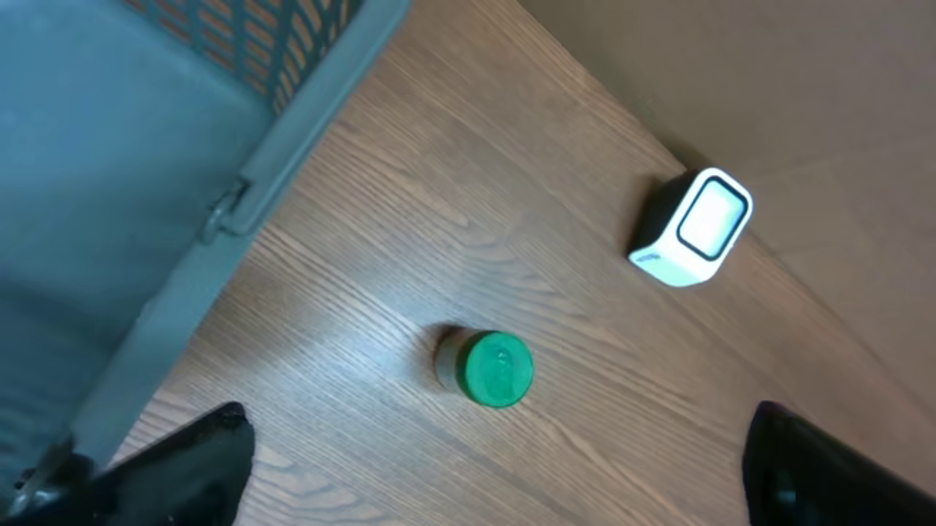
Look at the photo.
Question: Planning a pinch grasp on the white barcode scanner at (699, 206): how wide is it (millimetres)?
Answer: 105mm

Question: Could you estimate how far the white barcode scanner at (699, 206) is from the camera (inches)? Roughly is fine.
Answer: 21in

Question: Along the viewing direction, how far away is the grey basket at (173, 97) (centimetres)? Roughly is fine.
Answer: 40cm

